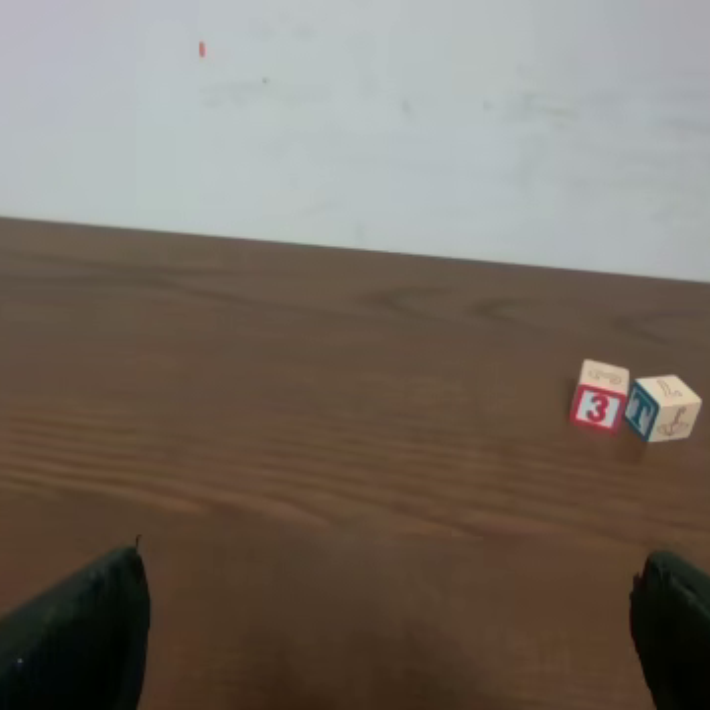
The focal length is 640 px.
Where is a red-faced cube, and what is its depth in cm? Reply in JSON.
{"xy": [600, 395], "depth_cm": 39.1}
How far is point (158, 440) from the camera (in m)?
0.364
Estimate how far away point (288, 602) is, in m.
0.279
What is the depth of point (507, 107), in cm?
52.7
